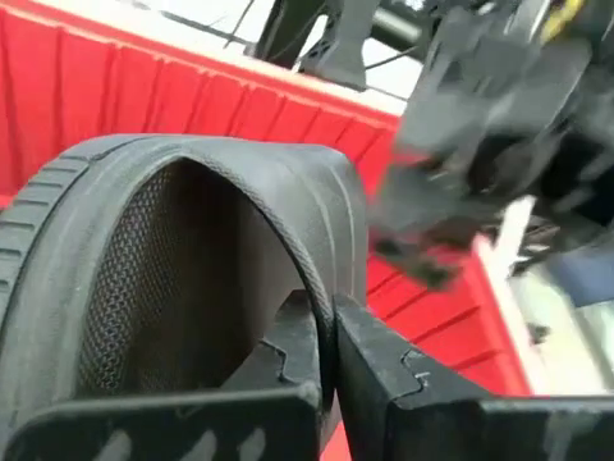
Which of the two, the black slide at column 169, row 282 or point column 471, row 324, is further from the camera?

point column 471, row 324

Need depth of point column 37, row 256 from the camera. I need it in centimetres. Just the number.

7.8

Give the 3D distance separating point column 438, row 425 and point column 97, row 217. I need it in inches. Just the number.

3.0

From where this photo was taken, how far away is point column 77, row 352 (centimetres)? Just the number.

7.7

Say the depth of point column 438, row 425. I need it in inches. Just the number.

1.8

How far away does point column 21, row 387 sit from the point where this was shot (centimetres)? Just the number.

6.7

